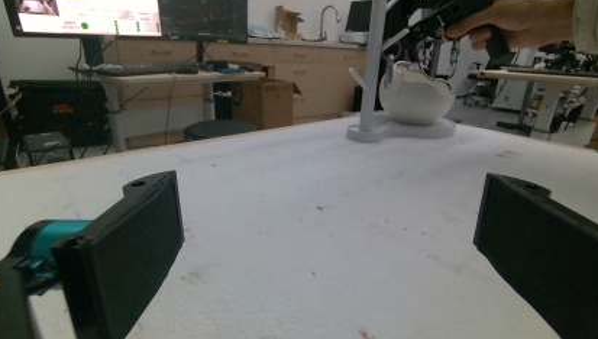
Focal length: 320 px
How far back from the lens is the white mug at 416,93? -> 532 mm
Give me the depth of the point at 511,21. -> 401 mm
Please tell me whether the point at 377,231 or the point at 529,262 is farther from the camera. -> The point at 377,231
